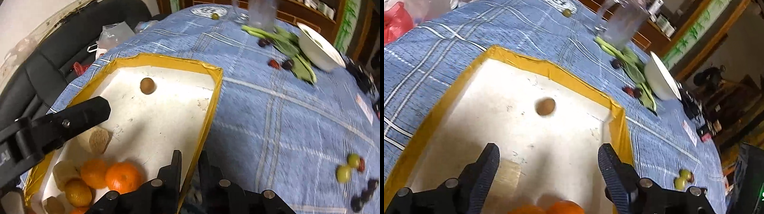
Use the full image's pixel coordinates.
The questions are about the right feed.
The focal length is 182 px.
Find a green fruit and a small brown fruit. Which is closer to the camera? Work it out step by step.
Green fruit: pixel (567, 12), depth ≈ 44.7 cm
Small brown fruit: pixel (545, 107), depth ≈ 21.2 cm
Compare the depths: 21.2 < 44.7
Closer to the camera: small brown fruit
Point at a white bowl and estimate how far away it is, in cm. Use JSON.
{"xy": [662, 79], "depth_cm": 36.8}
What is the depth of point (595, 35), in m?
0.454
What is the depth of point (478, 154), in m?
0.149
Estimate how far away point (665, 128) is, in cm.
34.1
